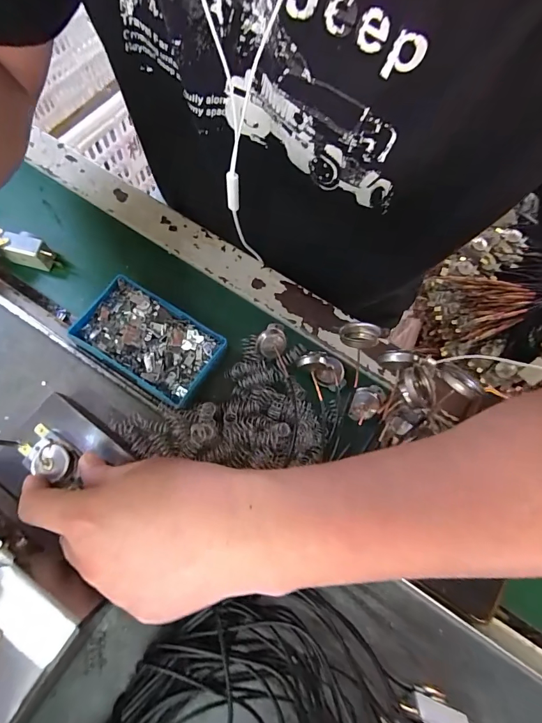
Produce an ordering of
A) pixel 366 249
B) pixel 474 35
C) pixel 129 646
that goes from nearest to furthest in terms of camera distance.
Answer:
1. pixel 474 35
2. pixel 129 646
3. pixel 366 249

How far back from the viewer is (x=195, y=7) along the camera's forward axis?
0.691 ft

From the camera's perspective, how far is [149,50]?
25.4 cm

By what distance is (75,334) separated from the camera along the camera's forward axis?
1.020ft

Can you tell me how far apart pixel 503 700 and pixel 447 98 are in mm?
362

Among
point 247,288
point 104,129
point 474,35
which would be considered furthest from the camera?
point 104,129

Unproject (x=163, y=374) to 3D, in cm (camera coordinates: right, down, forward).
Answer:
(-9.1, 1.1, 31.9)

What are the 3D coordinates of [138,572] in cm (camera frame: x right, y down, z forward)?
(-6.2, 9.7, 17.6)

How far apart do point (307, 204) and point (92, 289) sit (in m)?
0.211

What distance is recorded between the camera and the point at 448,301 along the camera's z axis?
25.80 inches

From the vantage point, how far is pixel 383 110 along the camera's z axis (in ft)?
0.671

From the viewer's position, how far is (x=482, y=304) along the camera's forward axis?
1.959ft

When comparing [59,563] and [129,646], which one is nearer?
[59,563]

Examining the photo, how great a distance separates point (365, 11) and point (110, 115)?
21.61 inches

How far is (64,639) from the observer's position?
0.184m

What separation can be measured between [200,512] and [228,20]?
26.1 centimetres

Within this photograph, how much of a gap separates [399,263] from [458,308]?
1.319 ft

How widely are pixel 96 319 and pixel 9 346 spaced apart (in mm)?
69

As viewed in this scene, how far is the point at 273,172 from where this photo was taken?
331 millimetres

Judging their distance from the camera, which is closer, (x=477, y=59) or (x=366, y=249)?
(x=477, y=59)

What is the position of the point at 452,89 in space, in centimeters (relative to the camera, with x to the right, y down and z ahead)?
(8.4, -12.6, 18.1)

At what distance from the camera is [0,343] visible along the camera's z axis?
29.5 cm
